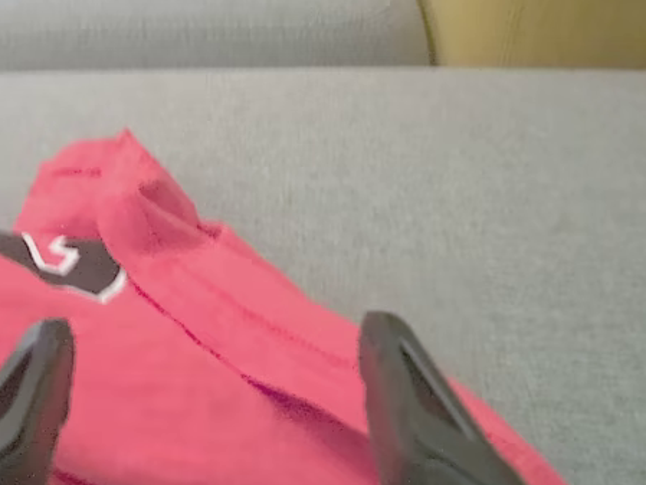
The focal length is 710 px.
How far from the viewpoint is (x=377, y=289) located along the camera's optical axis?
0.832 ft

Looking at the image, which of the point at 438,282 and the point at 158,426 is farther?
the point at 438,282

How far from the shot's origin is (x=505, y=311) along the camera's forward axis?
250 mm

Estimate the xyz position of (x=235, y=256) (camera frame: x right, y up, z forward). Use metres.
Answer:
(-0.027, -0.004, 0.219)

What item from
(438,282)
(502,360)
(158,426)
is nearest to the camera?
(158,426)

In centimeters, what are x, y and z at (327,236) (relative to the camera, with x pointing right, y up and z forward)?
(0.1, 0.2, 27.4)

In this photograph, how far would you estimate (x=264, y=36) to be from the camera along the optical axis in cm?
55.8

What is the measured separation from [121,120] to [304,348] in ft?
0.681

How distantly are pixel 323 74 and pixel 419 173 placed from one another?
12.0 cm

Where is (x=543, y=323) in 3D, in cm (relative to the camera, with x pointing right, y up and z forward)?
(7.2, -2.7, 24.7)

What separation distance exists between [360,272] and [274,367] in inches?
3.34

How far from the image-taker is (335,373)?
7.12 inches

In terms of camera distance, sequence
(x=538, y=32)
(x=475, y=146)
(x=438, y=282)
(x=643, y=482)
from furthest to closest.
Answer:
(x=538, y=32) → (x=475, y=146) → (x=438, y=282) → (x=643, y=482)

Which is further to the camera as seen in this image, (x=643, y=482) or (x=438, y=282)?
(x=438, y=282)

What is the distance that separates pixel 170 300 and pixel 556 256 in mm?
148

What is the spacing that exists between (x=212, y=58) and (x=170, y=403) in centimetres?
43.6

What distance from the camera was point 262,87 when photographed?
1.273ft

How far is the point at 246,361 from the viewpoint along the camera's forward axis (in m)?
0.184

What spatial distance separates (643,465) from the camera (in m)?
0.209

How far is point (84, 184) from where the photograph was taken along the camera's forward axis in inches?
10.05

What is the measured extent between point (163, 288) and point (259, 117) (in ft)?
0.549

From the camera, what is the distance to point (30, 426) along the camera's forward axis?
0.082 meters
